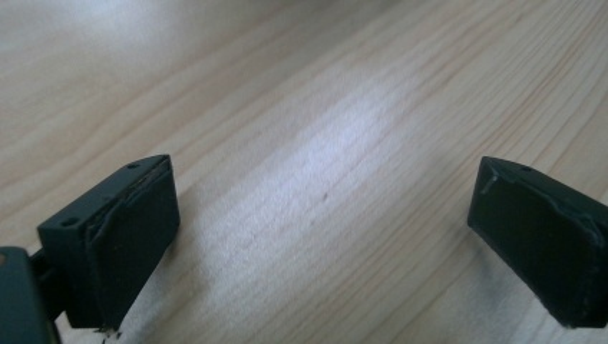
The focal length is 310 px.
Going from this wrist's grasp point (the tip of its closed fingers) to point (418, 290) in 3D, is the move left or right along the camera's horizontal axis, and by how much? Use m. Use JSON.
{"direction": "right", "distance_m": 0.024}

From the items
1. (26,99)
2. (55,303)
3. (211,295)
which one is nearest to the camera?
(55,303)

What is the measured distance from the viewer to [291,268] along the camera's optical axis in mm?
93

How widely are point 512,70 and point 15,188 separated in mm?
190

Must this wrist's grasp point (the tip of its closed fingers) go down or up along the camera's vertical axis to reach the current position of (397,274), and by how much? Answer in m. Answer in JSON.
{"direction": "down", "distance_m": 0.025}

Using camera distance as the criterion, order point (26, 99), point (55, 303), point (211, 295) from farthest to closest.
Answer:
point (26, 99)
point (211, 295)
point (55, 303)

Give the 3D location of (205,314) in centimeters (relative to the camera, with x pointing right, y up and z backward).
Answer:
(-2.8, -4.1, -8.9)

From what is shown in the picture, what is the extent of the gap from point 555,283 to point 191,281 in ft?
0.297

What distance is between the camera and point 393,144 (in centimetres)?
11.2

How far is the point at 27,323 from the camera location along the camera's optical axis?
0.045 meters

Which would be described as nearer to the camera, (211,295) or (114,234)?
(114,234)

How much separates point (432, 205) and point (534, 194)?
0.037 m

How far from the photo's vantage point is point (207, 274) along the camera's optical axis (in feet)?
0.302

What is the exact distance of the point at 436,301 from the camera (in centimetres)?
9.1

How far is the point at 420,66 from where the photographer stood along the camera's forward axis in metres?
0.128

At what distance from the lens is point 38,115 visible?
112 mm

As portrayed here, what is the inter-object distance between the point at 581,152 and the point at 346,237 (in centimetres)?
9.5

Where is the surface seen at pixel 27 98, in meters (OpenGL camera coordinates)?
(-0.102, 0.027, -0.115)

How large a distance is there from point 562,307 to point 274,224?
0.072m

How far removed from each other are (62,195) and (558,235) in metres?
0.136

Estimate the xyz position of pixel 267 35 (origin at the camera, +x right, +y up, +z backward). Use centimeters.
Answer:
(-1.5, 5.8, -13.2)

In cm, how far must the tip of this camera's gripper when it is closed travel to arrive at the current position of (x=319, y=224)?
1.8

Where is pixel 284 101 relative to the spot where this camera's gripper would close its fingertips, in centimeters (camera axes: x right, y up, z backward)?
(-1.8, 3.4, -0.6)

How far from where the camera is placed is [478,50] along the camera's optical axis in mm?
133

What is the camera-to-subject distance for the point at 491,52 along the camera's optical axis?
0.133 meters

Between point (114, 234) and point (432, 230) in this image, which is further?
point (432, 230)

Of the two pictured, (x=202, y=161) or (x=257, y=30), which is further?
(x=257, y=30)
